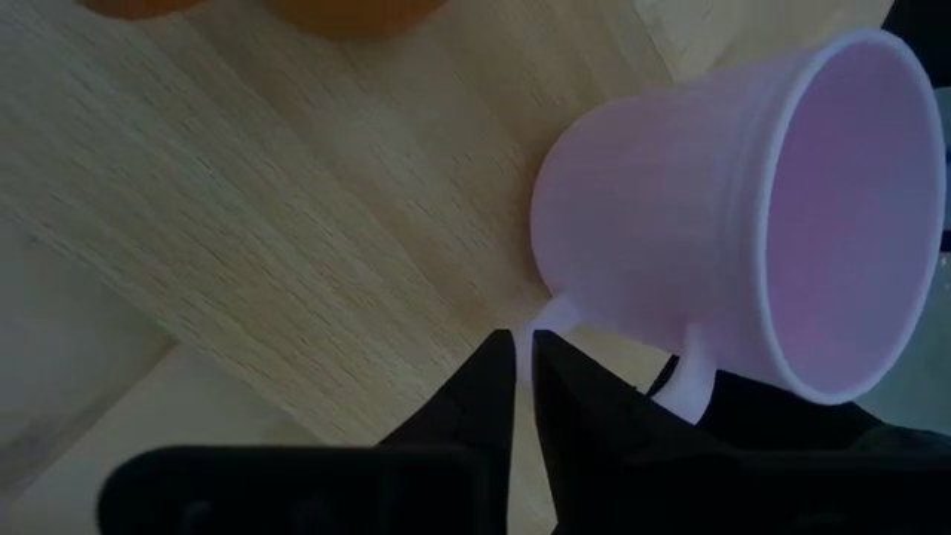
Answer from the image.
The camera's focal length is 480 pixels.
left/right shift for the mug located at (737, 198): Right by 4.5 centimetres
